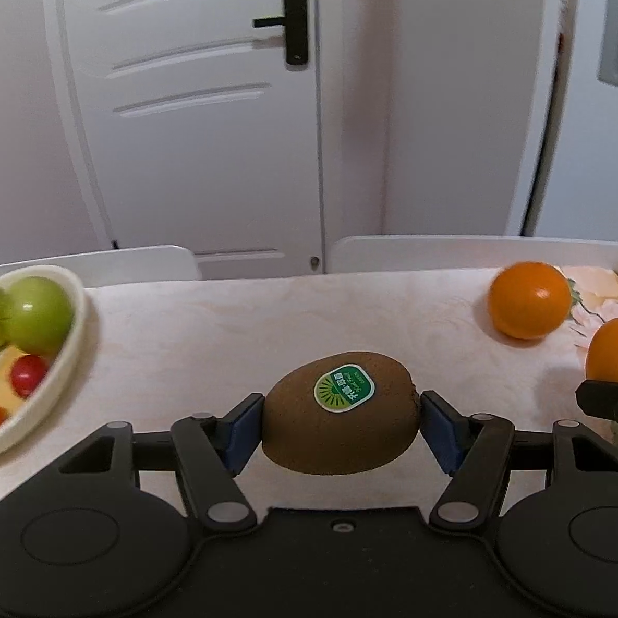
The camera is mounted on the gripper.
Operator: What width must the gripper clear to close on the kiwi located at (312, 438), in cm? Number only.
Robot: 5.5
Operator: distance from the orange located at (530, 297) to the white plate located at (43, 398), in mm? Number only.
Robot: 314
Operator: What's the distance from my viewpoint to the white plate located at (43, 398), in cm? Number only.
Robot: 18.0
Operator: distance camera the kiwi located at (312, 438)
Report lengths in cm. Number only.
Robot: 12.4
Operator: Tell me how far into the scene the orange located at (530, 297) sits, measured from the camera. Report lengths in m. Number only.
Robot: 0.232
